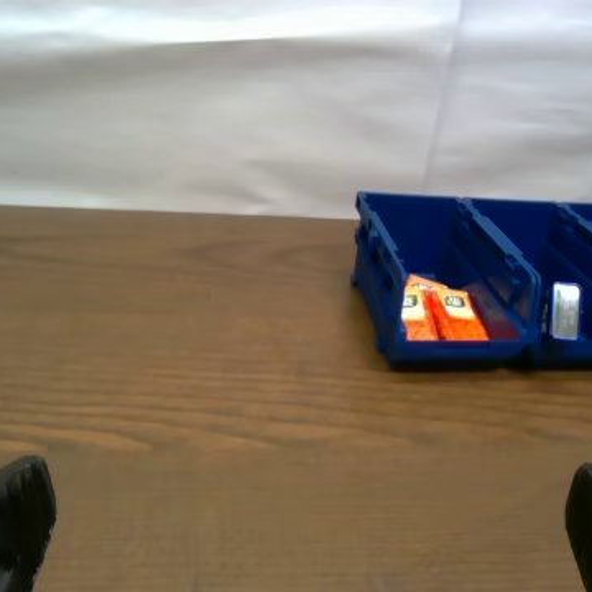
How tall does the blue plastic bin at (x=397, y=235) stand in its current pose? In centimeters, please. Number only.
8.2
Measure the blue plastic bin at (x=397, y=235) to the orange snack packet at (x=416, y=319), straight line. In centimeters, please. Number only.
11.7
